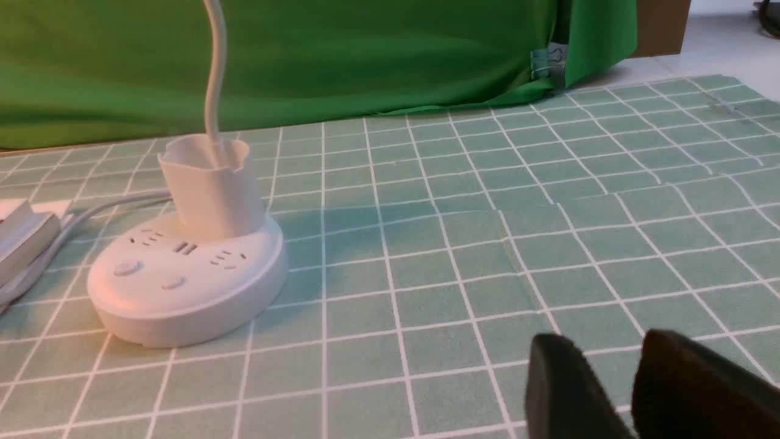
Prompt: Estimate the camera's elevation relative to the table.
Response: 25.5 centimeters

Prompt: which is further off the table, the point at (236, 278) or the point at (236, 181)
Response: the point at (236, 181)

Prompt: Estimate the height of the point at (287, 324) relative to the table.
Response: 0.0 centimeters

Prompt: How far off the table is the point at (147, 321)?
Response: 2.3 centimeters

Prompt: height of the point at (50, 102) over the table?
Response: 6.0 centimeters

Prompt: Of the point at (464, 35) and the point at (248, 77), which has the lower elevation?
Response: the point at (248, 77)

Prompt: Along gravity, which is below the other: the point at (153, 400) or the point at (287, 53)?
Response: the point at (153, 400)

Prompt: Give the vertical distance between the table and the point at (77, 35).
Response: 12.1 centimeters

